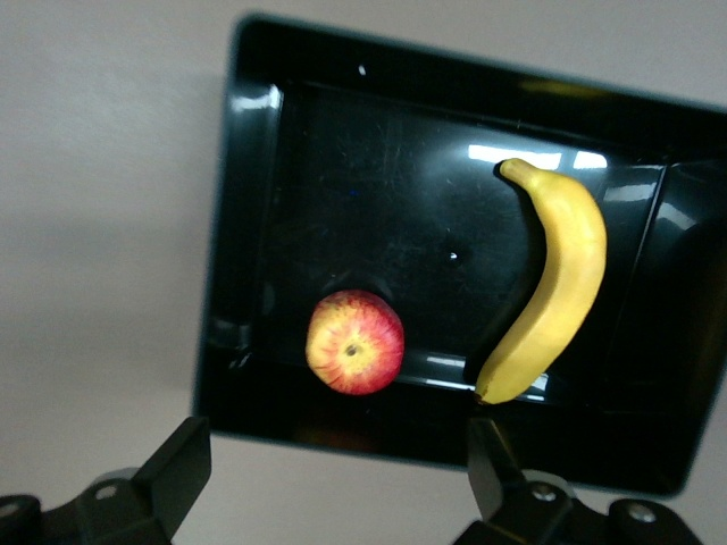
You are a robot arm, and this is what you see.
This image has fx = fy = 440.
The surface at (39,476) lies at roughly 38.6 centimetres from the camera.
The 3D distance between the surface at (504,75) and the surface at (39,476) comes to 48.7 centimetres.
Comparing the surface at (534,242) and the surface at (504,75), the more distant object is the surface at (534,242).
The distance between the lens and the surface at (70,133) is 32.5 centimetres.
